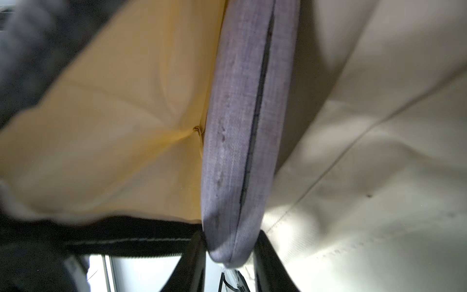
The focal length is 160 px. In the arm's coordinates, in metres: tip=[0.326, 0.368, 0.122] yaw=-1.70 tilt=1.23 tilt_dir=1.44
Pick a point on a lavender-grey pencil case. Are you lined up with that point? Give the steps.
Lavender-grey pencil case: at (242, 126)
Spot straight below the gripper: (229, 238)
Error right in the picture ≈ 0.001 m
Error up in the picture ≈ 0.065 m
Picture right, in the arm's axes = (cos(yaw), sin(yaw)) = (cos(-1.70), sin(-1.70)) = (-0.129, -0.992)
Picture up, in the arm's axes = (-sin(yaw), cos(yaw)) = (0.992, -0.129)
Move = error right · picture right + error up · picture up = 0.001 · (-0.129, -0.992) + 0.065 · (0.992, -0.129) = (0.064, -0.009) m
Target = tip + move = (0.326, 0.368) + (0.064, -0.009) = (0.390, 0.359) m
Length of the move = √(0.064² + (-0.009)²) = 0.065 m
Lined up (within 0.02 m)? 0.065 ≥ 0.02, so no
